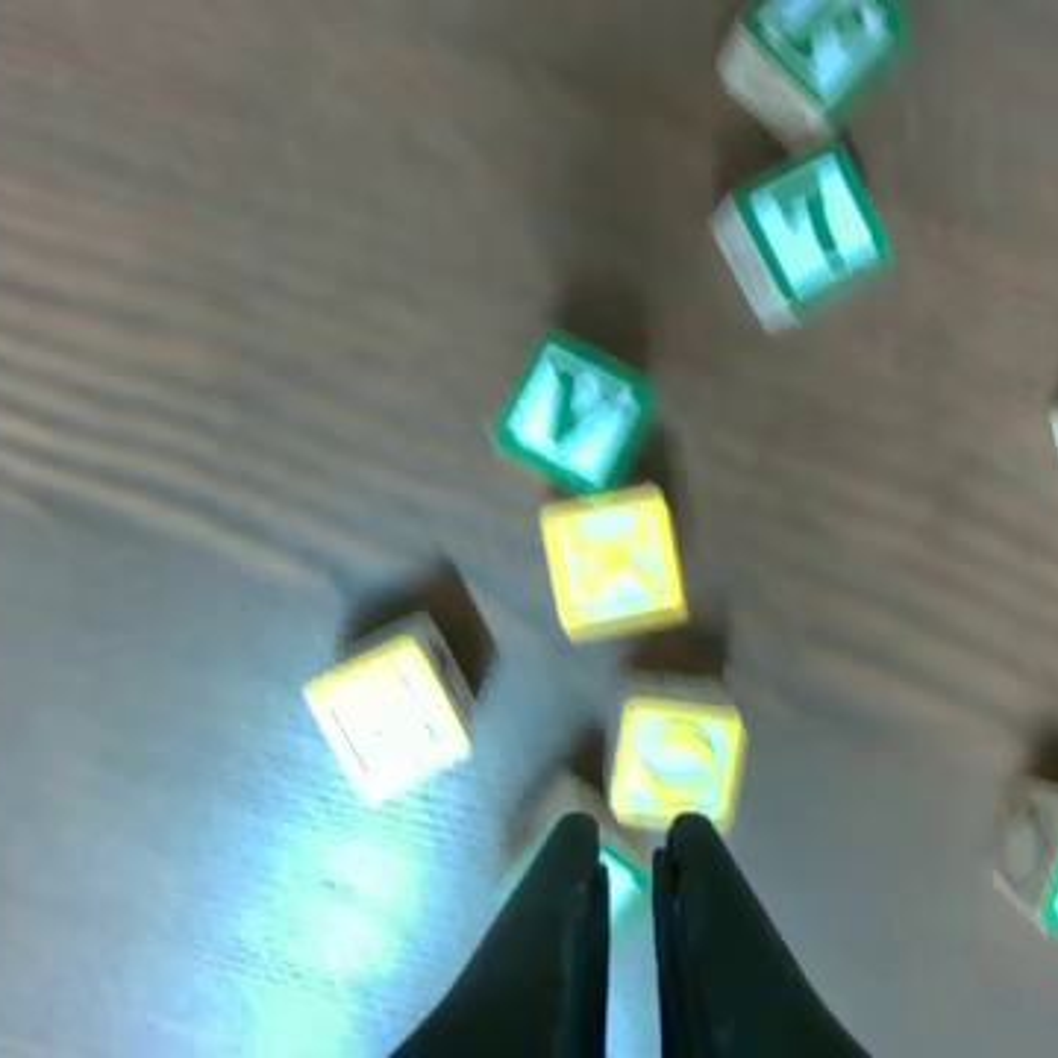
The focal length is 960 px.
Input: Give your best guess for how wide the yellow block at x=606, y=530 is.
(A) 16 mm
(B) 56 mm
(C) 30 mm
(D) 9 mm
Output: (C)
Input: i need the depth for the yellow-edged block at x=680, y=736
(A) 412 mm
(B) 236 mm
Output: (B)
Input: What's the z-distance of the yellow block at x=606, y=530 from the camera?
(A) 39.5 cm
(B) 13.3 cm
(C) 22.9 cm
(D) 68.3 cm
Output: (C)
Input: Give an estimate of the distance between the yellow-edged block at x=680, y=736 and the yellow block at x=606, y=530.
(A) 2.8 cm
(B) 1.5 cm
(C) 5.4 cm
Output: (C)
